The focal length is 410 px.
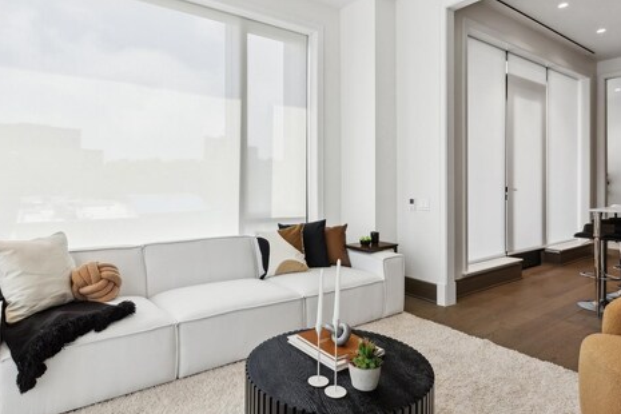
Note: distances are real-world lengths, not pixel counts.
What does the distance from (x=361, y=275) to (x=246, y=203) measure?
1308 mm

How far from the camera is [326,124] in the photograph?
434 centimetres

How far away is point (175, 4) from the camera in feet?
11.4

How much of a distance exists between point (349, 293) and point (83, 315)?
6.15 feet

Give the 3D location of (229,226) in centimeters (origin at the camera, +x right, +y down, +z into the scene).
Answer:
(-77, 18, 384)

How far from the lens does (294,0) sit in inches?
161

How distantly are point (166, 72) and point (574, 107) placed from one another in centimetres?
629

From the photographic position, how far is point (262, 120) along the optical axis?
4025 mm

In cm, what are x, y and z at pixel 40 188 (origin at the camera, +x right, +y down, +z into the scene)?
(-193, -13, 289)

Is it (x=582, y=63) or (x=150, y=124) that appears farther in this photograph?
(x=582, y=63)

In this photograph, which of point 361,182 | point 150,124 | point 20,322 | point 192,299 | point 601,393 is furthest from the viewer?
point 361,182

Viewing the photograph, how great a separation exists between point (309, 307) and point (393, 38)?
2.95 metres

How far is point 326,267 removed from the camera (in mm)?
3602

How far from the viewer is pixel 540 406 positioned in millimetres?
2163

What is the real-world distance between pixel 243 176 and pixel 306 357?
2322mm

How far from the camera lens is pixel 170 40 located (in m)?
3.46

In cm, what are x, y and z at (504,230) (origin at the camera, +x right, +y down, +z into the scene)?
(250, 30, 529)

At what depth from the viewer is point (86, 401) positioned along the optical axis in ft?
6.99

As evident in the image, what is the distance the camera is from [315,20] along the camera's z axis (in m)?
4.24

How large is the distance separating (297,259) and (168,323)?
1280 millimetres

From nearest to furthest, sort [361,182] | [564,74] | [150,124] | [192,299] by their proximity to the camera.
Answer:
1. [192,299]
2. [150,124]
3. [361,182]
4. [564,74]

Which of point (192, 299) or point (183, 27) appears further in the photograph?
point (183, 27)

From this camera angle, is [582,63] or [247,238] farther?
[582,63]
